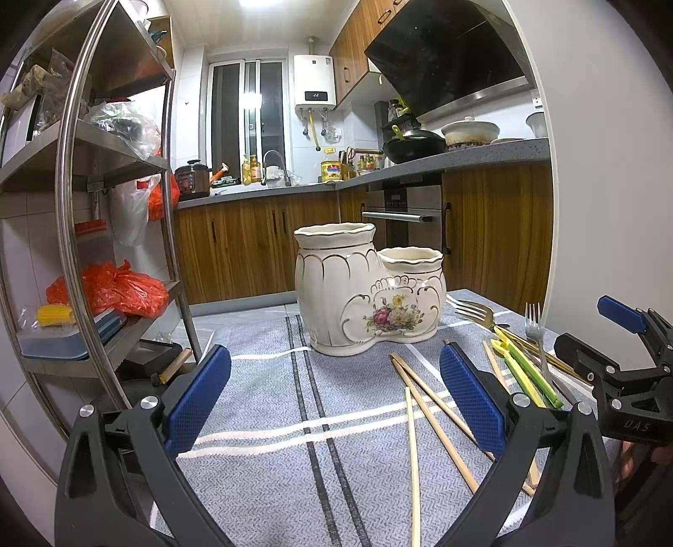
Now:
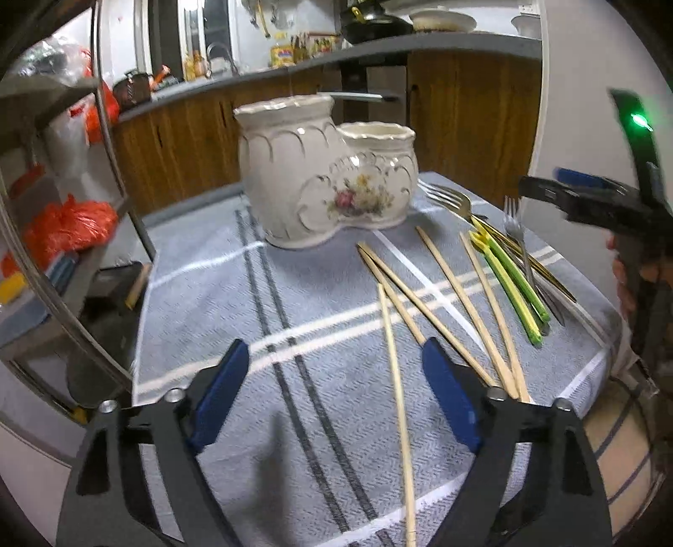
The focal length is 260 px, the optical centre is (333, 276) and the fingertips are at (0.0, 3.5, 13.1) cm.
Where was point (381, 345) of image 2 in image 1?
[403, 435]
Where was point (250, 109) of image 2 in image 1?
[307, 232]
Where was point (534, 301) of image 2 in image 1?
[548, 392]
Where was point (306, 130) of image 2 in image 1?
[352, 255]
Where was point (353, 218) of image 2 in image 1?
[388, 333]
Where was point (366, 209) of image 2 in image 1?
[400, 325]
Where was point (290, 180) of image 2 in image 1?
[337, 297]
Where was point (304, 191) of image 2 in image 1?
[348, 307]
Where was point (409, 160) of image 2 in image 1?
[437, 280]
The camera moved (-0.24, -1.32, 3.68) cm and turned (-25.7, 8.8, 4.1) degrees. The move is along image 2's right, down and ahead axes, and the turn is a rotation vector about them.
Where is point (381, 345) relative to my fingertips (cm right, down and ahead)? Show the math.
Match in image 1: (403, 435)
Lens distortion: too large to triangulate
Depth ~ 16.1 cm
Right of the camera ~ 3.1 cm
Down from the camera ~ 4.4 cm
Offset = (right, down, depth) - fingertips = (3.1, 4.4, 16.1) - (0.0, 3.5, 13.1) = (3.1, 0.9, 3.0) cm
Between the fingers? no
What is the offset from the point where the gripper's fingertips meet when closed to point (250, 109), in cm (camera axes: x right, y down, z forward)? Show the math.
Match in image 1: (307, 232)
Lens distortion: too large to triangulate
Depth ~ 15.8 cm
Right of the camera ~ -6.2 cm
Down from the camera ~ -12.5 cm
Offset = (right, down, depth) - fingertips = (-6.2, -12.5, 15.8) - (0.0, 3.5, 13.1) = (-6.2, -16.0, 2.7) cm
Between the fingers? no
